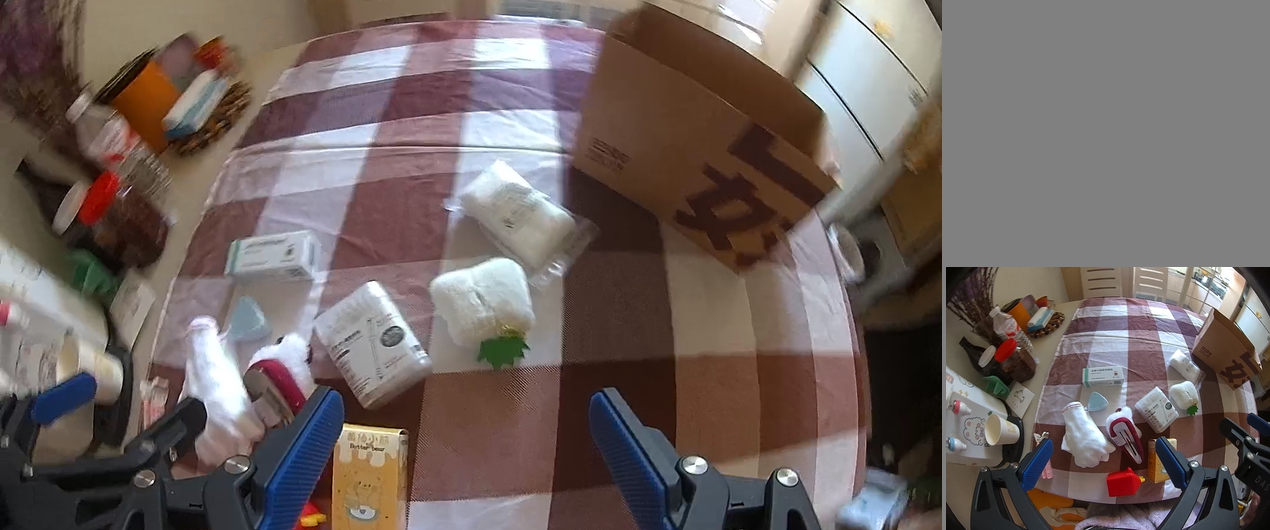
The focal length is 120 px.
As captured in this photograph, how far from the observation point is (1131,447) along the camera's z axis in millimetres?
223

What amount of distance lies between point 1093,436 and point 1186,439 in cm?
21.7

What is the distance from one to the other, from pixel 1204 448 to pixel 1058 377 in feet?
1.400

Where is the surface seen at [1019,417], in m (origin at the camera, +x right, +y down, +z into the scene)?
(-0.230, 0.038, 0.279)

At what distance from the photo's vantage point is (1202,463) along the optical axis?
8.43 inches

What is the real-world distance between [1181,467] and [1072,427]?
0.200m

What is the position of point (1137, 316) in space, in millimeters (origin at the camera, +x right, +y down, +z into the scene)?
(127, -340, 391)

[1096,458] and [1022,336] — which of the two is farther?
[1022,336]

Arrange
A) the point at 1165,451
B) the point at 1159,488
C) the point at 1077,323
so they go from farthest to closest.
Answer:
the point at 1077,323, the point at 1159,488, the point at 1165,451

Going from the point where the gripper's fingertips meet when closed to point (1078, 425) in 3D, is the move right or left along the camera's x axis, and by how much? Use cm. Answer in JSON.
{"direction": "left", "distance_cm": 4.9}

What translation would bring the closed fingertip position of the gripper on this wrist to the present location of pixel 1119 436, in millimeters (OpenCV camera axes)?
(26, 26, 88)

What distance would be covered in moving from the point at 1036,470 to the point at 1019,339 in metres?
0.381

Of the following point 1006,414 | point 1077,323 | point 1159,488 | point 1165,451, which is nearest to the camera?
point 1165,451

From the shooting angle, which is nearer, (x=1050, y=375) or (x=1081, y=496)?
(x=1081, y=496)

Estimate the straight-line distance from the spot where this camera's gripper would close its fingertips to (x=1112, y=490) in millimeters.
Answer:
130

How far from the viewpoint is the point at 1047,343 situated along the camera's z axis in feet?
1.196

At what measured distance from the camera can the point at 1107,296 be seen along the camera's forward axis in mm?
856

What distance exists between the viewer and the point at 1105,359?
12.65 inches

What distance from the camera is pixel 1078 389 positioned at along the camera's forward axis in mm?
296

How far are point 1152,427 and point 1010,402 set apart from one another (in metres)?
0.390

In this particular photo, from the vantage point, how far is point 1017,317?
31.2cm

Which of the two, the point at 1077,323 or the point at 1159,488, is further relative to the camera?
the point at 1077,323

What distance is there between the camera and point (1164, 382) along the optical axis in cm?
29.1

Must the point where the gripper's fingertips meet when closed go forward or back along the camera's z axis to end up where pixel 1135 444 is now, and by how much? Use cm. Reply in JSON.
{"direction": "forward", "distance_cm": 9.2}

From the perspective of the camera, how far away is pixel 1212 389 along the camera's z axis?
0.909ft

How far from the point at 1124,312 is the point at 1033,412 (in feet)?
1.559

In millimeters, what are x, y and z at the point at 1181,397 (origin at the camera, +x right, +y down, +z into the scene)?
(174, -13, 246)
